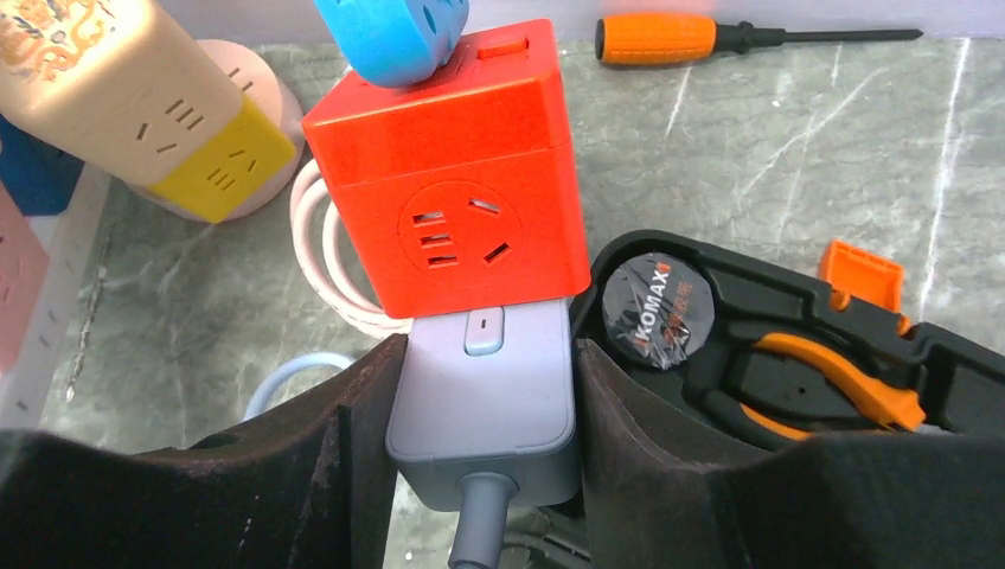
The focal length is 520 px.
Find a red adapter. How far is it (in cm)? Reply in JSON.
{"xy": [445, 154], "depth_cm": 11.2}
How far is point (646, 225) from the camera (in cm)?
28.1
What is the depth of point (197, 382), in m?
0.28
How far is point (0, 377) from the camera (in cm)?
17.5
